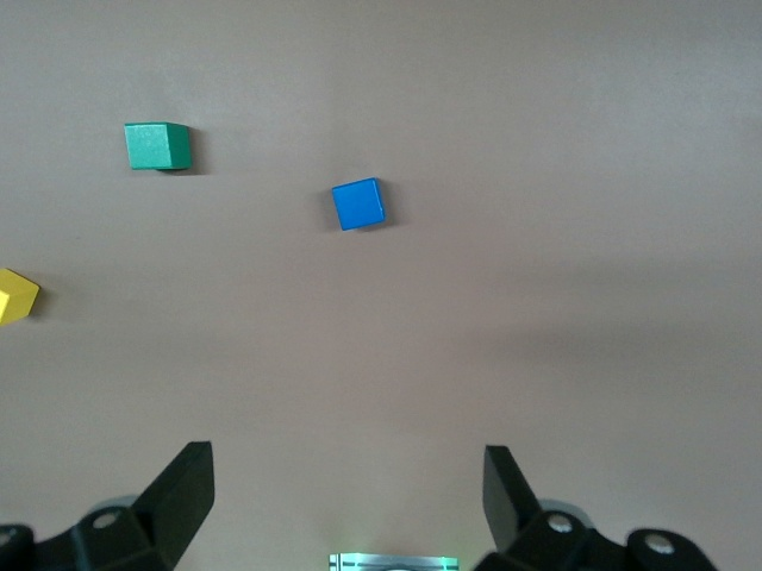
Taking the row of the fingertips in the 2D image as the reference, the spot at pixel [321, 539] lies below it.
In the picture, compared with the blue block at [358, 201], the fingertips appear lower.
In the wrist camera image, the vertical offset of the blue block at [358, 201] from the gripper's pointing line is 11.4 cm up.
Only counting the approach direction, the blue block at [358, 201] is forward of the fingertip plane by 36.4 cm.
